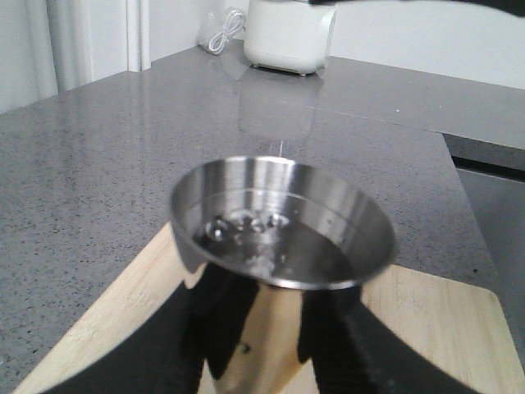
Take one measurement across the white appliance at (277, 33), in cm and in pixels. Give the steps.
Physical size ≈ 20.5 cm
Opposite edges: (245, 29), (330, 41)
Size in pixels = sqrt((330 - 245)^2 + (41 - 29)^2) = 86 px
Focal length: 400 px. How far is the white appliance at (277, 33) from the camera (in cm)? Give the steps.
Depth = focal length * physical size / size in pixels = 400 * 20.5 / 86 = 95.3 cm
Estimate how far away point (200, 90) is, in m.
0.778
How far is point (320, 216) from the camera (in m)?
0.101
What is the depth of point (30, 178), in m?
0.426
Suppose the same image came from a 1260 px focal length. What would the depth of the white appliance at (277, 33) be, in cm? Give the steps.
Depth = focal length * physical size / size in pixels = 1260 * 20.5 / 86 = 300.3 cm
